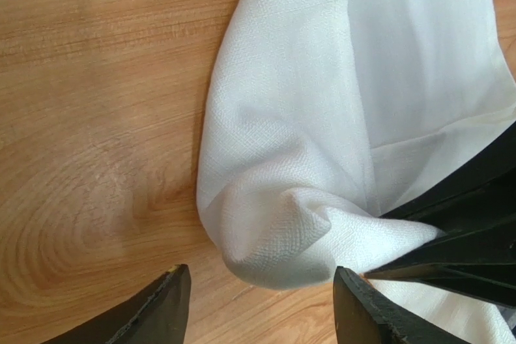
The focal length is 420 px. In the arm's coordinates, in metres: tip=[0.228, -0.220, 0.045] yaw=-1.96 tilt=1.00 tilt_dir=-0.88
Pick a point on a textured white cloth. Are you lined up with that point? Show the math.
Textured white cloth: pixel (365, 94)
Where the gripper would land if it went straight down: (253, 277)
Error right in the image ≈ 0.095 m
Error up in the image ≈ 0.087 m
Image right, in the arm's axes = (cos(yaw), sin(yaw)) = (cos(-1.96), sin(-1.96)) = (-0.379, -0.925)
Image up, in the arm's axes = (-sin(yaw), cos(yaw)) = (0.925, -0.379)
Move = error right × image right + error up × image up = 0.095 × (-0.379, -0.925) + 0.087 × (0.925, -0.379) = (0.044, -0.121) m
Goal = tip + move = (0.228, -0.220) + (0.044, -0.121) = (0.272, -0.341) m
Length of the move = √(0.044² + (-0.121)²) = 0.129 m
Lined up (within 0.02 m)? 0.129 ≥ 0.02, so no
